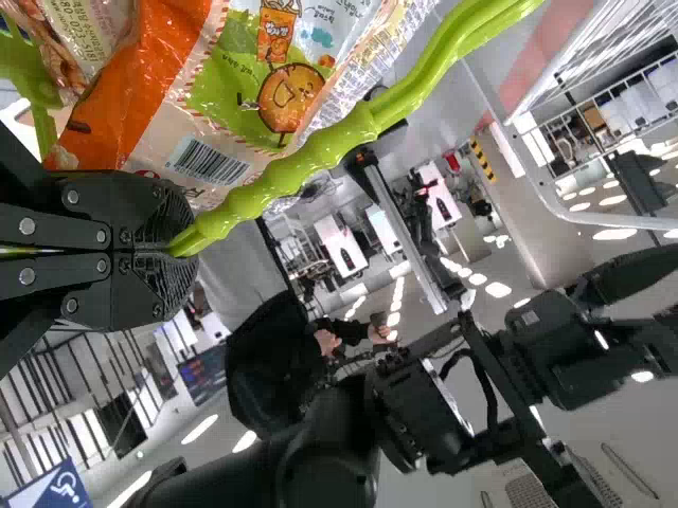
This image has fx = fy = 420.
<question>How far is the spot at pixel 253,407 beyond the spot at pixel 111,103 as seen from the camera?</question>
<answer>124.7 centimeters</answer>
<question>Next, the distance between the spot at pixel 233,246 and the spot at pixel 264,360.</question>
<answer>42.5 centimeters</answer>
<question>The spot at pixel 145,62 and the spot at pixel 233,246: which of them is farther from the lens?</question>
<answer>The spot at pixel 233,246</answer>
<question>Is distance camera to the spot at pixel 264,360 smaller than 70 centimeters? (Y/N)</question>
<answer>N</answer>
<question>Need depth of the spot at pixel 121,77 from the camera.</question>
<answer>16.8 centimeters</answer>
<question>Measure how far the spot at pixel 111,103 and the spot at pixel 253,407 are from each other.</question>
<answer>139.9 centimeters</answer>
